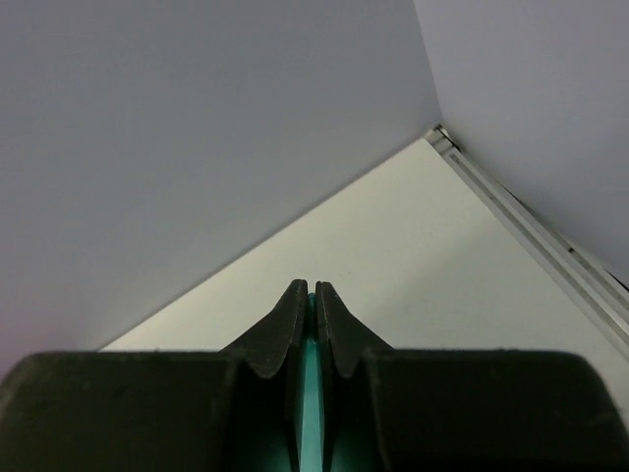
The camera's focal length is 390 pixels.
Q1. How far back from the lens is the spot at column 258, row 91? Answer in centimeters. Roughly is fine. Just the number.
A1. 57

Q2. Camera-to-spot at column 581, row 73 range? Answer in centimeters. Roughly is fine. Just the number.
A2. 35

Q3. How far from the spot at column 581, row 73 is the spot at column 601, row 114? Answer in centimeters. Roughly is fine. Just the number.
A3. 4

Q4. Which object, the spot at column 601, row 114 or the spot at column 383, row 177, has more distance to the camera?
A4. spot at column 383, row 177

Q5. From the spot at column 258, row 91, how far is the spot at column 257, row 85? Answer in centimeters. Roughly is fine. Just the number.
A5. 1

